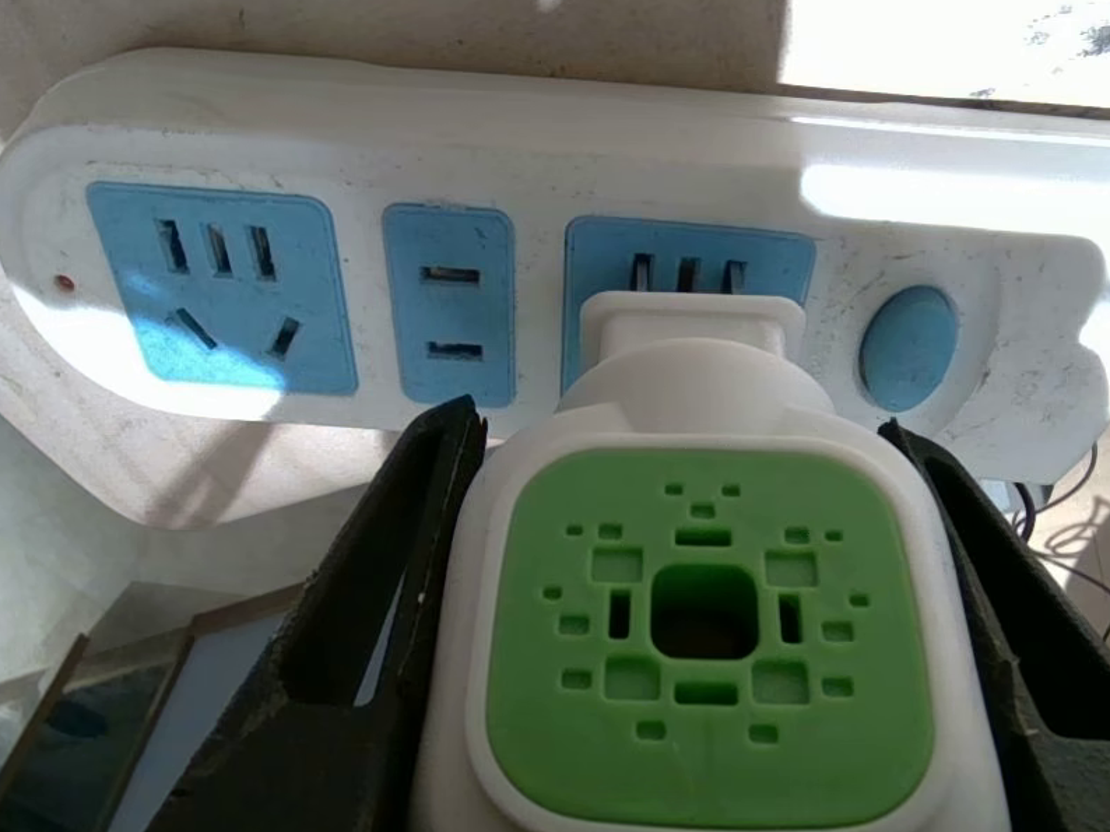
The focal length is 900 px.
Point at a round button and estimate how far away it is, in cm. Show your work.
Pixel: (905, 353)
Edge pixels: (884, 405), (931, 287)
Size in the image = √((931 − 884)² + (405 − 287)²) = 127 px
Actual size ≈ 2.1 cm
Distance from the camera = focal length × actual size ÷ size in the image = 900 × 2.1 ÷ 127 = 14.9 cm
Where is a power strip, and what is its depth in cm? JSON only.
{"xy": [313, 238], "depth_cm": 13.8}
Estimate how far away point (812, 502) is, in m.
0.094
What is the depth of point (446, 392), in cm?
15.6
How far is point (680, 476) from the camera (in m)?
0.096
